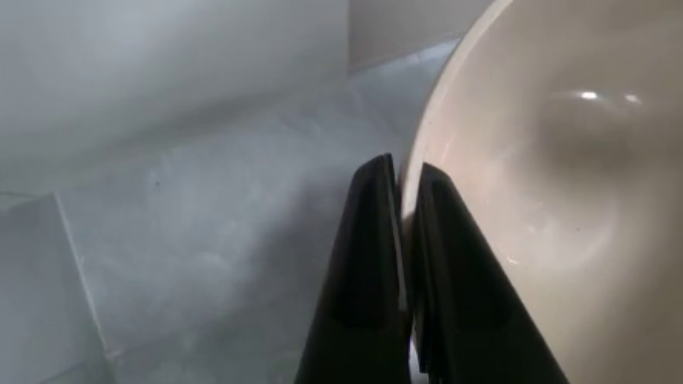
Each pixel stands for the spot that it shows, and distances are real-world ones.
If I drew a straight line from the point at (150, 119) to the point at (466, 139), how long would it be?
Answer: Approximately 16.2 inches
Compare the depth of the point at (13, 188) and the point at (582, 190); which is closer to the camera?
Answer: The point at (582, 190)
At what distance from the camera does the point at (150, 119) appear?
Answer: Approximately 19.4 inches
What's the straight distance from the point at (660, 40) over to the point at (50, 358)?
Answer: Approximately 26.4 inches
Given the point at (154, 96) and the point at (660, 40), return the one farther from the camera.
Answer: The point at (154, 96)
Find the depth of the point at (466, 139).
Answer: Approximately 5.9 inches
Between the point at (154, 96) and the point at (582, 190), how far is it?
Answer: Approximately 14.8 inches
